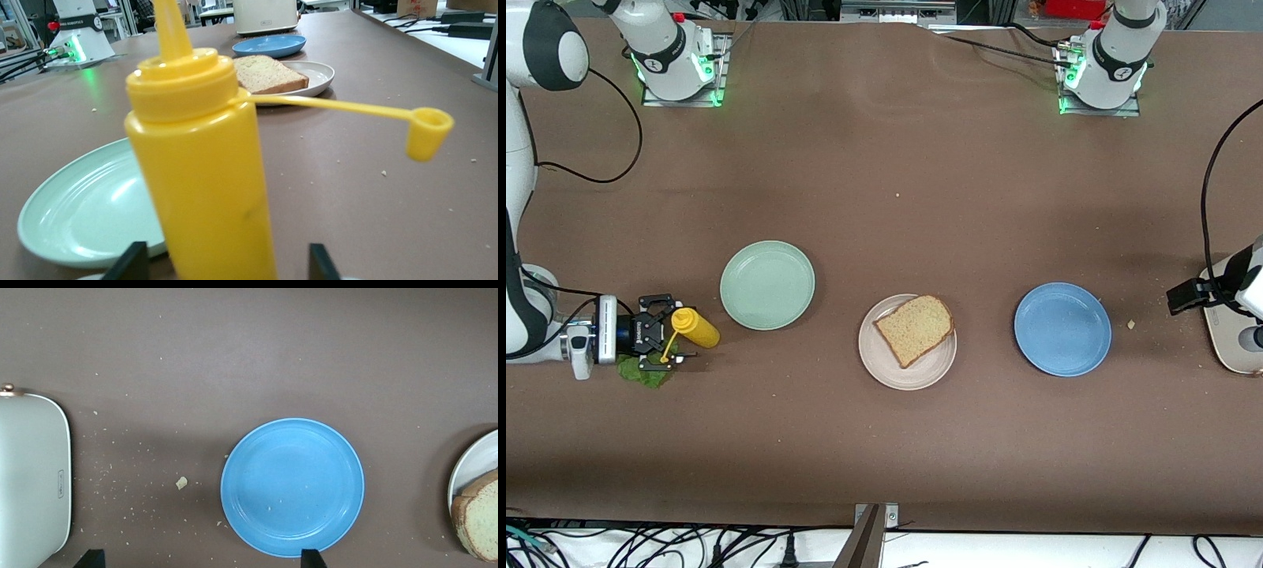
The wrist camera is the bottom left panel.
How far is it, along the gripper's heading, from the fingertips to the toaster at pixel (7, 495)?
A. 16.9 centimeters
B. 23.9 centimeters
A.
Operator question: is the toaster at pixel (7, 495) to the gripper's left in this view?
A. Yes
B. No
A.
